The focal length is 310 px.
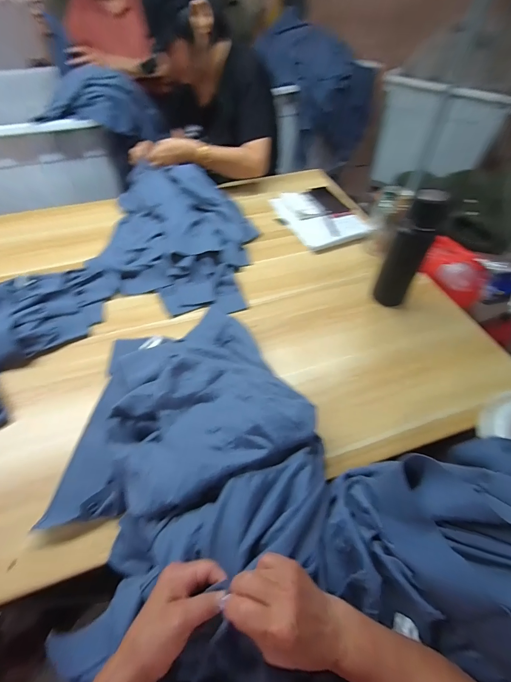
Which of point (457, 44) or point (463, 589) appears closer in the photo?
point (463, 589)

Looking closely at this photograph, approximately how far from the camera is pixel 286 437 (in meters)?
0.443

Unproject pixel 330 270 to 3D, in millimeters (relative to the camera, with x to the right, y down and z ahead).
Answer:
(190, -177, 786)

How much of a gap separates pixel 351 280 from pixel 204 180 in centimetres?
50.9

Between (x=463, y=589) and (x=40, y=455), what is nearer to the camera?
(x=463, y=589)

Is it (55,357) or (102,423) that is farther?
(55,357)

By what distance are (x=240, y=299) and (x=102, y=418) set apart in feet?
1.243

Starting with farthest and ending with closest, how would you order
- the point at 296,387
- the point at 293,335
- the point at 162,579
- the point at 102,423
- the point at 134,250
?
the point at 134,250 → the point at 293,335 → the point at 296,387 → the point at 102,423 → the point at 162,579

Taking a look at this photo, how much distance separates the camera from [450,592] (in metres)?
0.337

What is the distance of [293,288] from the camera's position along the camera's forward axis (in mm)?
763

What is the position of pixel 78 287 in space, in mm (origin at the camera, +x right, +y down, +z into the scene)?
(-405, -122, 711)

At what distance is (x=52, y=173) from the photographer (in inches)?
51.31

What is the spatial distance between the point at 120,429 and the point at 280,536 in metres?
0.295

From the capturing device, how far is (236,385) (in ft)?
1.623

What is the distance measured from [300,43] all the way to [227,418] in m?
2.069

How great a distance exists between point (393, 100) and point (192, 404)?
6.767 ft

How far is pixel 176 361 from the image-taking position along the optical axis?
1.659 feet

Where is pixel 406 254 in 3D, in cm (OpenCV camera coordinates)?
(30.5, -17.3, 62.6)

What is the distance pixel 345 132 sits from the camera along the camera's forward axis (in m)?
2.001

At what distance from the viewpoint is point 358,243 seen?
844mm

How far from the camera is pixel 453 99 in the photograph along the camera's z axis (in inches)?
60.46

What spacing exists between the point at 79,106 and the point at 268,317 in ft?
3.806

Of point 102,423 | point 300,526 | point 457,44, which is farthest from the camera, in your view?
point 457,44
